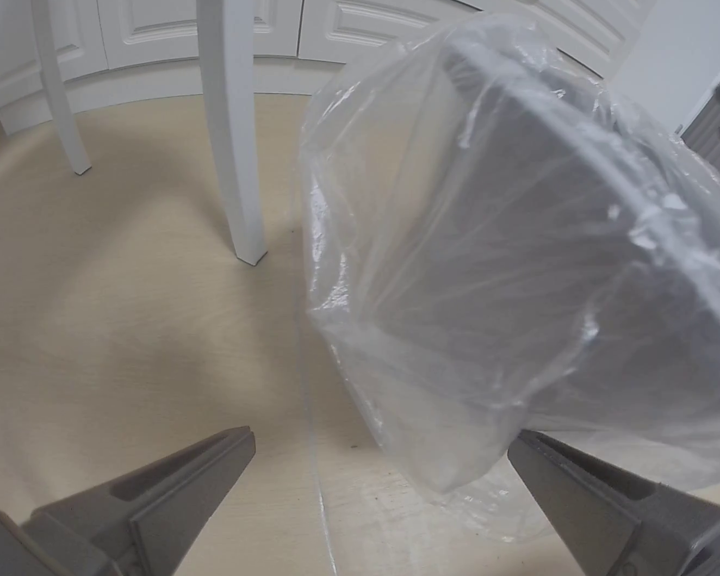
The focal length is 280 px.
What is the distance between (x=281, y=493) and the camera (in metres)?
0.19

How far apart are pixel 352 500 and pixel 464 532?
10.6 cm

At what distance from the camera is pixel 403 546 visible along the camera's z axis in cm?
17.5

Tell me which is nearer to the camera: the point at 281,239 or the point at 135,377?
the point at 135,377

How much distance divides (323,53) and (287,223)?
41.9 centimetres

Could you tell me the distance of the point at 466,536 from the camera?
18.3cm

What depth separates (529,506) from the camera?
200mm

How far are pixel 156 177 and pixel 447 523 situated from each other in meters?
0.54

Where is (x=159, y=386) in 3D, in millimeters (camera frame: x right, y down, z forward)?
(-178, 85, 210)

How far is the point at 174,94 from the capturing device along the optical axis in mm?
479

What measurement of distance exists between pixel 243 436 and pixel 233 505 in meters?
0.15

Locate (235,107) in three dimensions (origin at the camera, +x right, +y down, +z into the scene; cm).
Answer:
(-8.2, -11.7, 15.7)

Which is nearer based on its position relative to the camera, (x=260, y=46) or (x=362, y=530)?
(x=362, y=530)

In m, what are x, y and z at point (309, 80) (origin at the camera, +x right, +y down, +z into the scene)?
(-0.114, -0.449, 0.527)

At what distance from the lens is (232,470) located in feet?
0.27

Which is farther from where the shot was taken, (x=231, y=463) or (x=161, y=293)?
(x=161, y=293)

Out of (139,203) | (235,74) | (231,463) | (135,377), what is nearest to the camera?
(231,463)

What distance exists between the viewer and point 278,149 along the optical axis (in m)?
0.42

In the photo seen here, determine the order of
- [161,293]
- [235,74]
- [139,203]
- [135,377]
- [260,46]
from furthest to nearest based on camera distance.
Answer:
[260,46]
[139,203]
[161,293]
[135,377]
[235,74]

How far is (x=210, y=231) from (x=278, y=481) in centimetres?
27.1

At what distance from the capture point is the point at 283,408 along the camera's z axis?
22.4 centimetres

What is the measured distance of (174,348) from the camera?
23.1cm

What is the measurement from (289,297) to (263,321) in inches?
1.43
